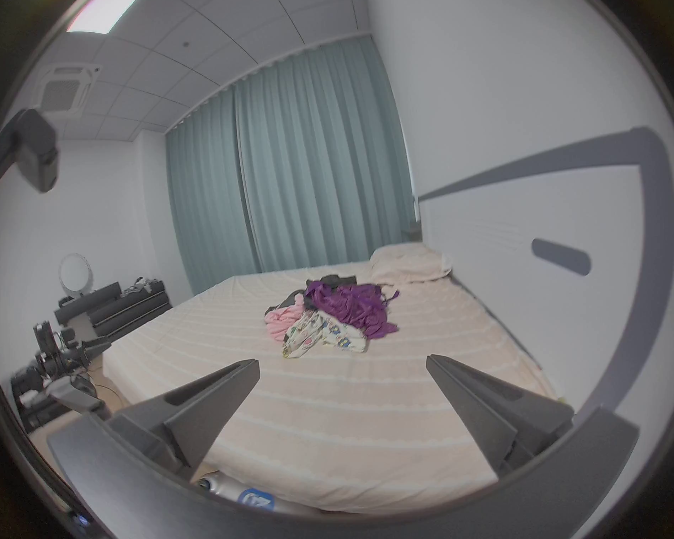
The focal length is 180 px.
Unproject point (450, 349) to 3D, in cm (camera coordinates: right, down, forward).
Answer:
(30.7, 21.5, 42.5)

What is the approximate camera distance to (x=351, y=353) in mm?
503

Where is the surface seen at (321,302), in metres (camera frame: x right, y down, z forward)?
(-0.055, 0.122, 0.665)

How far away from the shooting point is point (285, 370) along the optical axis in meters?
0.47

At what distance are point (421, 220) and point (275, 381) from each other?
1.38 meters

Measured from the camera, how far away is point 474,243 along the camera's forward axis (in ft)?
1.83

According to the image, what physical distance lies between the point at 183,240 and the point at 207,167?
1.18 m

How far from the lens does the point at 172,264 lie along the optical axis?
2.25 metres

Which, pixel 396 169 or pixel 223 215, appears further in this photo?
pixel 223 215

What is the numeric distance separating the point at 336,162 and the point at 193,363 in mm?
1826

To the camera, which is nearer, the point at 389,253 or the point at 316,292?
the point at 316,292

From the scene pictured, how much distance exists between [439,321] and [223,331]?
890mm

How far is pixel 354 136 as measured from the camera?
59.88 inches

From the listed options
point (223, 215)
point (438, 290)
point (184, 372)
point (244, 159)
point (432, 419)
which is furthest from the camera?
point (223, 215)

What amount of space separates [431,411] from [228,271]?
253.9 centimetres

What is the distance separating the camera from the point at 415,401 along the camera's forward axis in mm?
313

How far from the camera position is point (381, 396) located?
34.6cm

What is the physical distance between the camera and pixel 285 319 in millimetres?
673

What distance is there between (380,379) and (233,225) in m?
2.26

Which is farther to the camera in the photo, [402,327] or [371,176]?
[371,176]

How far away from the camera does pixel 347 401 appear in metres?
0.35

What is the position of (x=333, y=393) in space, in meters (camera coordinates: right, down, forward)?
(-0.007, 0.286, 0.375)

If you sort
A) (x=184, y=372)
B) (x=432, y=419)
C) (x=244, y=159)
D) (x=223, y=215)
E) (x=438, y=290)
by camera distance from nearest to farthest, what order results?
1. (x=432, y=419)
2. (x=184, y=372)
3. (x=438, y=290)
4. (x=244, y=159)
5. (x=223, y=215)
